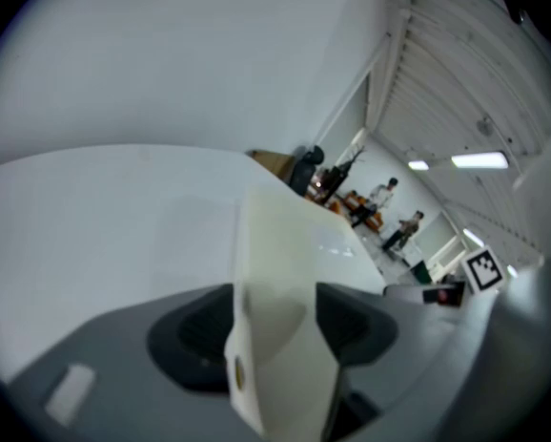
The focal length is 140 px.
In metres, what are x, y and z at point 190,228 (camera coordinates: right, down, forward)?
(-0.117, 0.011, 0.180)

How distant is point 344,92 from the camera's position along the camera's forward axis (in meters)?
0.918

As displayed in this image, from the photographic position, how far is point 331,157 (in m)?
2.898

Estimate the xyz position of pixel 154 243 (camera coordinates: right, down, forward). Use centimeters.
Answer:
(-14.1, 2.8, 13.9)

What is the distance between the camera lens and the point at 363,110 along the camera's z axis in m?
2.186

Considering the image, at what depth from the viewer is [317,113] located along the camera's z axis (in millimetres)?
909

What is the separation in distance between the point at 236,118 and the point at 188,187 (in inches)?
17.50

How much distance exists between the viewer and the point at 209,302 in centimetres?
6.8

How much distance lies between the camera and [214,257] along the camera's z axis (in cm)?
17.0

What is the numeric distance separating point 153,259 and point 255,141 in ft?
2.397

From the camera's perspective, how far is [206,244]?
0.176 meters

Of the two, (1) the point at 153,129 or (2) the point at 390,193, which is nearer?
(1) the point at 153,129

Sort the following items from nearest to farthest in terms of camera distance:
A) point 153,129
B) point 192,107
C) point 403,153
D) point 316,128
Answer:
point 153,129 → point 192,107 → point 316,128 → point 403,153

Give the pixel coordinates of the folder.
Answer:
[284,257]

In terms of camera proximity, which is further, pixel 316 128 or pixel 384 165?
pixel 384 165

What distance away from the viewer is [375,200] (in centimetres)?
264.3

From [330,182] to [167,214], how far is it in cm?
303.3

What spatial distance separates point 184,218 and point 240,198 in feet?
0.408
